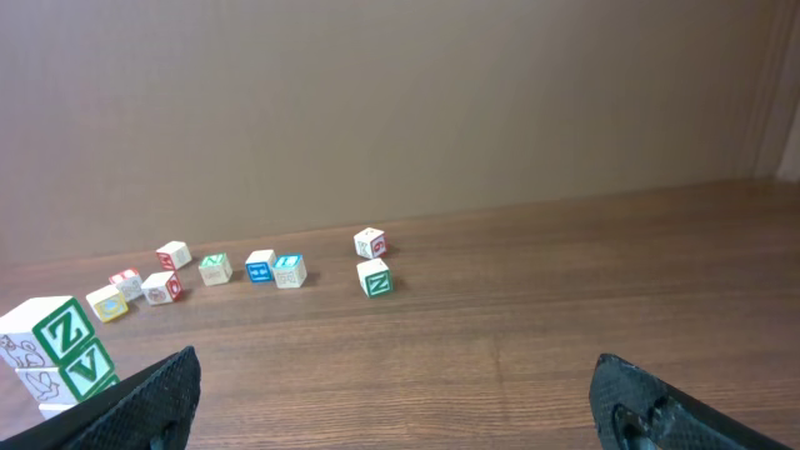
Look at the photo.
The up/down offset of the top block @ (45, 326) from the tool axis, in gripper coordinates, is 2.9 inches down.
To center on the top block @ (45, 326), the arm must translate left.
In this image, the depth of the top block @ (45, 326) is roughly 8.8 inches.
